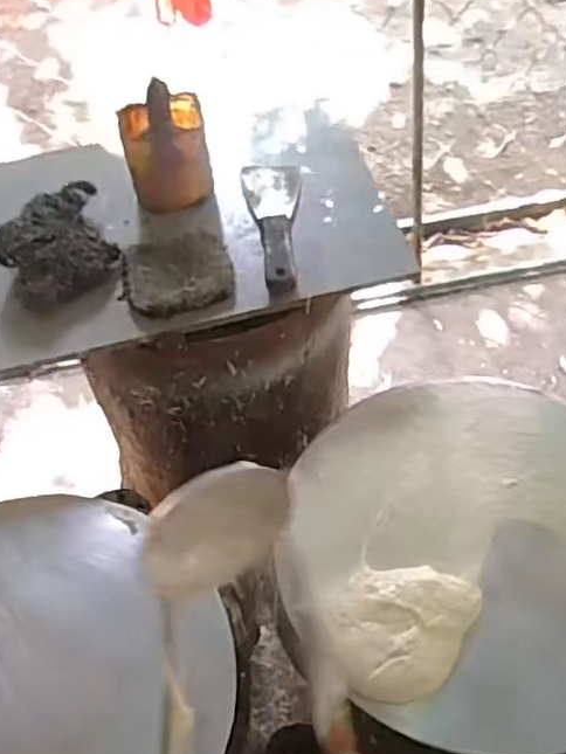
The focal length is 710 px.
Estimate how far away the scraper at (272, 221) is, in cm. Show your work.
Edge pixels: (273, 165), (273, 295)
True size ≈ 14.7 cm
Size in the image = 295 − 165 = 130 px
Distance = focal length × true size / size in the image = 710 × 14.7 / 130 = 80.3 cm
